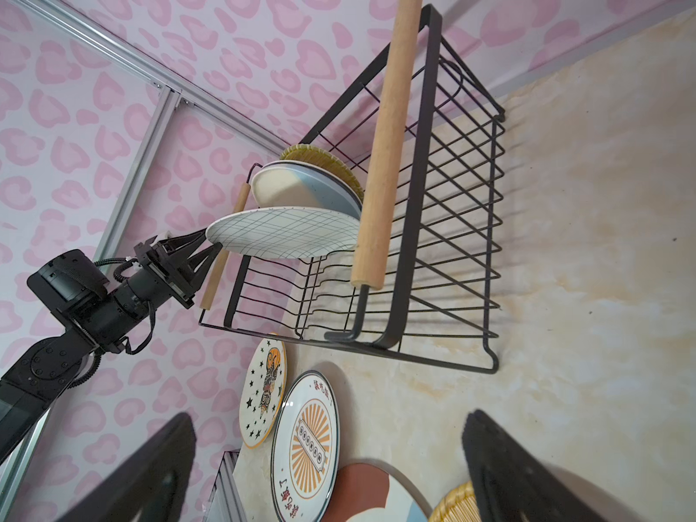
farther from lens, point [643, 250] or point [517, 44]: point [517, 44]
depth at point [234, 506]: 58 cm
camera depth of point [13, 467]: 49 cm
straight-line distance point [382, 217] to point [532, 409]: 21 cm
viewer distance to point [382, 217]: 16 cm
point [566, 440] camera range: 23 cm
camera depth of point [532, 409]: 25 cm
